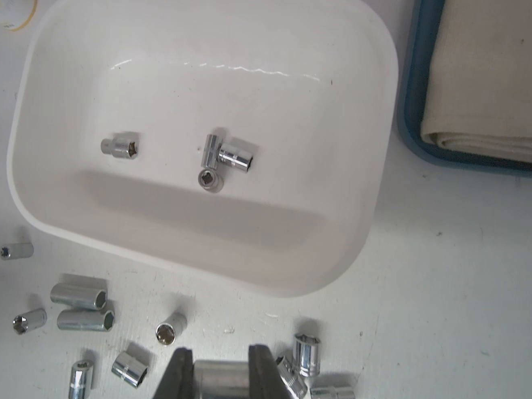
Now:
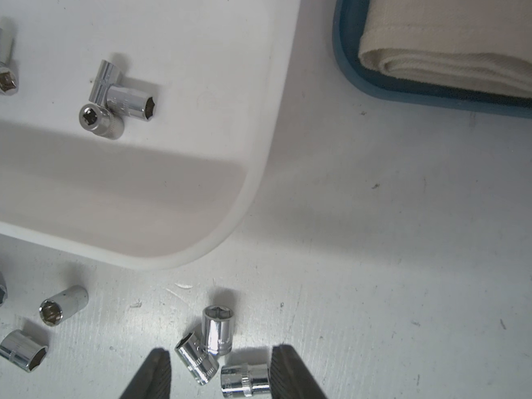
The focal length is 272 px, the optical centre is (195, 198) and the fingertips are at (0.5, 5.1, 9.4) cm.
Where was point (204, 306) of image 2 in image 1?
[291, 333]
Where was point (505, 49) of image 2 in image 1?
out of view
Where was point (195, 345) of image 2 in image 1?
[286, 367]
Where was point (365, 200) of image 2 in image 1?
[430, 245]
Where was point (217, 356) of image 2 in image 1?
[306, 378]
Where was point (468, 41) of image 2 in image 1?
[511, 128]
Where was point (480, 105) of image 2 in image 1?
[524, 172]
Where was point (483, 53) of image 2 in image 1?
[524, 137]
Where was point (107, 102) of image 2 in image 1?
[216, 164]
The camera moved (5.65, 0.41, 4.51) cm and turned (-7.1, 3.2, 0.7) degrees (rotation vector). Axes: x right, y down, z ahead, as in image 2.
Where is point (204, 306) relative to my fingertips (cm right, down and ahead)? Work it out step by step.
Same point in image 1: (291, 333)
Lens distortion: small
Corrected for the turn = (291, 333) rotated by (7.1, -3.2, -0.7) degrees = (271, 290)
Parallax in x = 271 − 204 = 67 px
Pixels from centre = 271 − 195 = 76 px
Depth = (focal length × move right − pixels from centre × move ahead) ÷ parallax = (272 × 5.65 − 76 × 4.51) ÷ 67 = (1536.8 − 342.76) ÷ 67 = 1194.04 ÷ 67 = 17.8 cm
Right of the camera ≈ 0.6 cm
Down from the camera ≈ 6.6 cm
From the fingertips = (right, down, depth) − fingertips = (0.6, 6.6, 17.8) − (0.5, 5.1, 9.4) = (0.1, 1.5, 8.4) cm
Between the fingers? no
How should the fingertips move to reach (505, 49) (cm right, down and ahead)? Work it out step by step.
Same point in image 1: out of view, so can't triangulate
Depth by eye ≈ 11.6 cm
Right of the camera ≈ 13.3 cm
Down from the camera ≈ -6.0 cm
From the fingertips = (right, down, depth) − fingertips = (13.3, -6.0, 11.6) − (0.5, 5.1, 9.4) = (12.8, -11.1, 2.2) cm
Between the fingers? no
